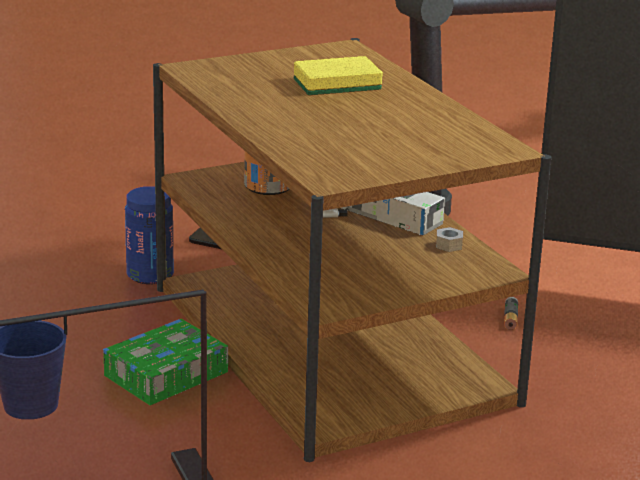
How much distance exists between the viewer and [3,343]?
5.128 ft

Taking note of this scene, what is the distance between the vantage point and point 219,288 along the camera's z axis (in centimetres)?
212.0

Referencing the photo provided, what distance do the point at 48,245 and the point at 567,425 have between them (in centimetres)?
84.8

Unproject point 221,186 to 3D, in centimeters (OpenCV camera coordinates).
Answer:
(-13.3, -7.2, 204.6)

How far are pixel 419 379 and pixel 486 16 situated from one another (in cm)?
164.5

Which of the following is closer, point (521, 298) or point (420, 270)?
point (420, 270)

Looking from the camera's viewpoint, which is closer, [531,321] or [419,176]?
[419,176]

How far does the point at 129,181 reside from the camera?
2.495 metres

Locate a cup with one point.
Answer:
(31, 375)

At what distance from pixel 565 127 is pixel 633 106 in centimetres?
9.6

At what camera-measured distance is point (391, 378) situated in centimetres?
191.1

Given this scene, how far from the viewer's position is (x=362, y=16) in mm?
3364

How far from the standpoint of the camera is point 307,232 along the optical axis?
192.2cm

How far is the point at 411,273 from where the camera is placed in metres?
1.826

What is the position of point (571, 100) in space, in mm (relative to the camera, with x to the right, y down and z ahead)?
(342, -189, 2064)

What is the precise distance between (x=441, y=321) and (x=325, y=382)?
0.846 feet

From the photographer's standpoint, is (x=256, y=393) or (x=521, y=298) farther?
(x=521, y=298)

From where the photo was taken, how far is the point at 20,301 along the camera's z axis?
210.6cm

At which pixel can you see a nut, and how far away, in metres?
(449,239), 1.875 metres
